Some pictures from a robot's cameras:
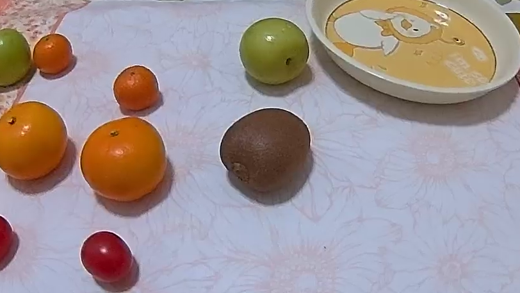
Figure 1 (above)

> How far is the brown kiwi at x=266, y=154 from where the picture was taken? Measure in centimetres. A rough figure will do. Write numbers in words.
thirty centimetres
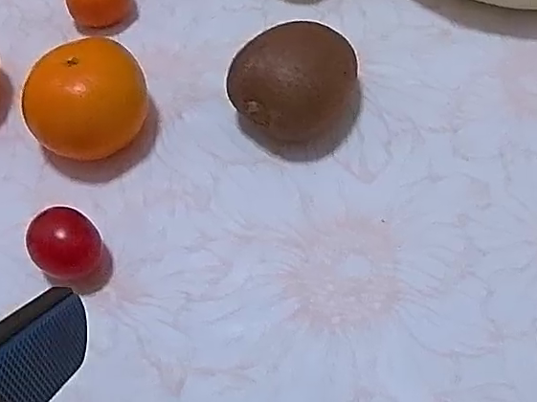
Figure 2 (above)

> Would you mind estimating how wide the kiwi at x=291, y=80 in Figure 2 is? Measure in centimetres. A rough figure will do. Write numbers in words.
five centimetres
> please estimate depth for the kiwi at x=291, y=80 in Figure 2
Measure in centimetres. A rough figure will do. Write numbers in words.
thirty-one centimetres
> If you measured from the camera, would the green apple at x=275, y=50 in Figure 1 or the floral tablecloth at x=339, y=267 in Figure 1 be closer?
the floral tablecloth
